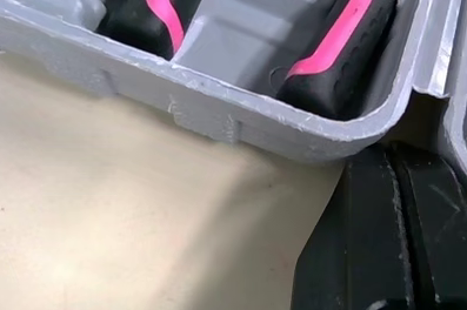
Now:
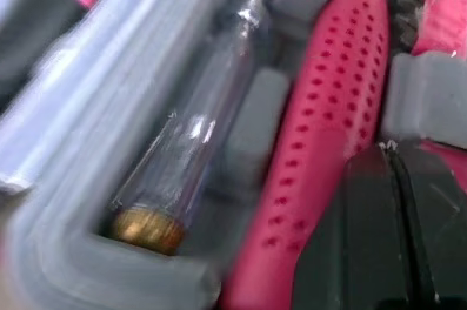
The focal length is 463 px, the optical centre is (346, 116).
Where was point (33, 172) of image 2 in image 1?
[440, 85]
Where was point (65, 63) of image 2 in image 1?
out of view
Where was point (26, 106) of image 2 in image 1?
[415, 29]
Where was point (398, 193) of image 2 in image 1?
on the gripper
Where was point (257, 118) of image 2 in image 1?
out of view
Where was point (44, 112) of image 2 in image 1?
[431, 35]
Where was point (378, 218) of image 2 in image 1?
on the gripper
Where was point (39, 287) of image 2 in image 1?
out of view
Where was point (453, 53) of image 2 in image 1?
out of view
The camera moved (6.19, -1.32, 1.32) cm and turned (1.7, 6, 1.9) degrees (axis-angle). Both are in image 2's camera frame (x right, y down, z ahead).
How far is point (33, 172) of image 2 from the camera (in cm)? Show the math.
Same point in image 1: (440, 85)
Lens distortion: too large to triangulate
Depth by eye ≈ 7.7 cm
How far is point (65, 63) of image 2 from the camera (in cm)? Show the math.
Same point in image 1: out of view, so can't triangulate
Depth by eye ≈ 8.9 cm
